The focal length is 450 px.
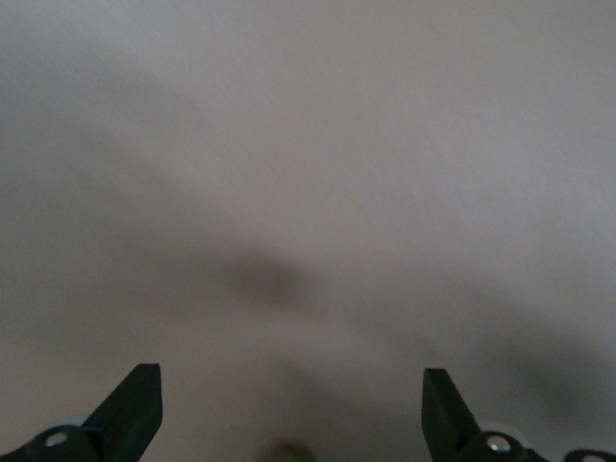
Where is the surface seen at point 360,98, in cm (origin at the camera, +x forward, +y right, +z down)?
(21.7, 2.6, -6.5)

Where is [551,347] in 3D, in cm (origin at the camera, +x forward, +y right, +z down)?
(24.9, 13.8, 6.6)

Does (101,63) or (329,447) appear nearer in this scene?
(101,63)

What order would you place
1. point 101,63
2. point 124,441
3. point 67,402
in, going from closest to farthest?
point 124,441, point 101,63, point 67,402

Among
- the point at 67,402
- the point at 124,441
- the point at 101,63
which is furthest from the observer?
the point at 67,402

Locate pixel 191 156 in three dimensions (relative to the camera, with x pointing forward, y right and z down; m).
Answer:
(0.216, -0.056, -0.036)

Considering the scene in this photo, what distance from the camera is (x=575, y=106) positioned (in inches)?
8.90

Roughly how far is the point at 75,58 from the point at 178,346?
147 millimetres

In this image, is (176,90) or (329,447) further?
(329,447)

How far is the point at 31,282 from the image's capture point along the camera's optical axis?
220 millimetres

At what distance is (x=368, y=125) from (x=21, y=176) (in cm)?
16.7

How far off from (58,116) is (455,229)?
202 millimetres

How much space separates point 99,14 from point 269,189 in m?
0.110

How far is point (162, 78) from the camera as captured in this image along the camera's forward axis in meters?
0.209

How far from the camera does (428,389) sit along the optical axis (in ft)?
0.465

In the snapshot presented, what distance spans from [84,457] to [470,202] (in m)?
0.199

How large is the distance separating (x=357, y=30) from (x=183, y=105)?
91 mm

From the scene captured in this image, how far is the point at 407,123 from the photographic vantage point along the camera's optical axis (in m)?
0.221

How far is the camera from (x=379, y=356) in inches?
9.49

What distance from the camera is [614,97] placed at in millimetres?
227

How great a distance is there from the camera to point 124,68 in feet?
0.678

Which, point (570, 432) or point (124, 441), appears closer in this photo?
point (124, 441)

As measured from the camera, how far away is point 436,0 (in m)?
0.212
